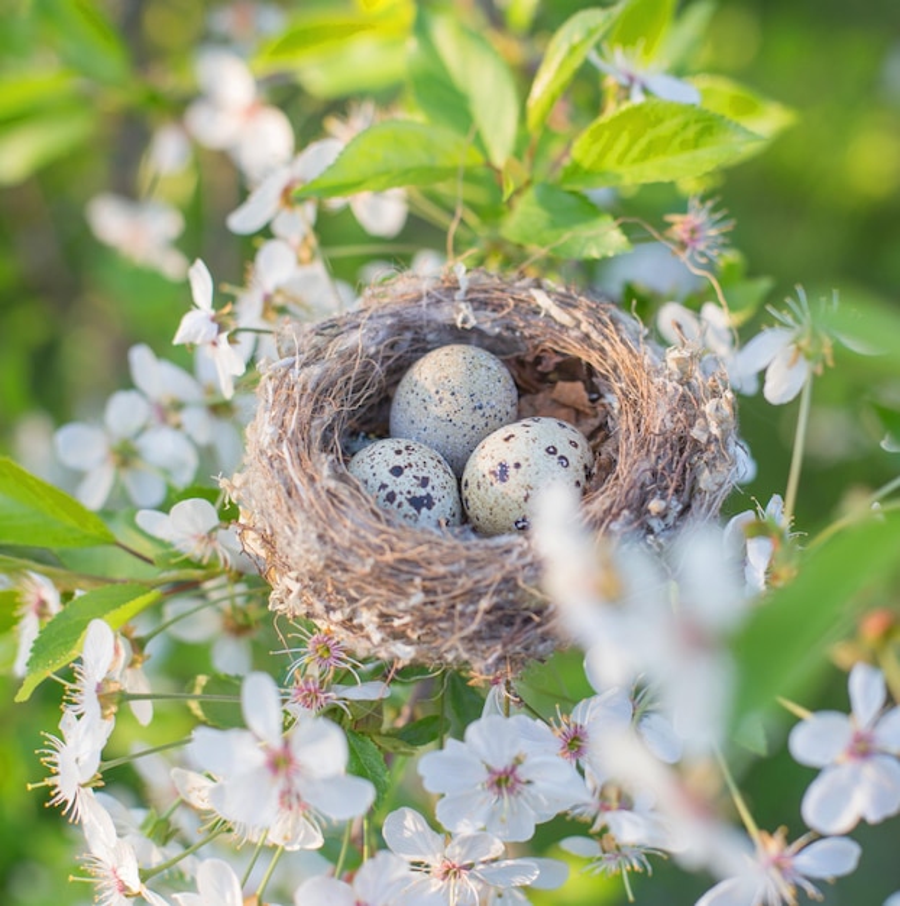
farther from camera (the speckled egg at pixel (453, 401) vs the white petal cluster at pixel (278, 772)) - the speckled egg
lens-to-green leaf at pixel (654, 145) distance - 32 centimetres
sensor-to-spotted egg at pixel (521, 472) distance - 33 centimetres
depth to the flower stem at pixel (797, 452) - 29 centimetres
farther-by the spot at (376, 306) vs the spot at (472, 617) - 6 centimetres
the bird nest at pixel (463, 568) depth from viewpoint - 30 centimetres
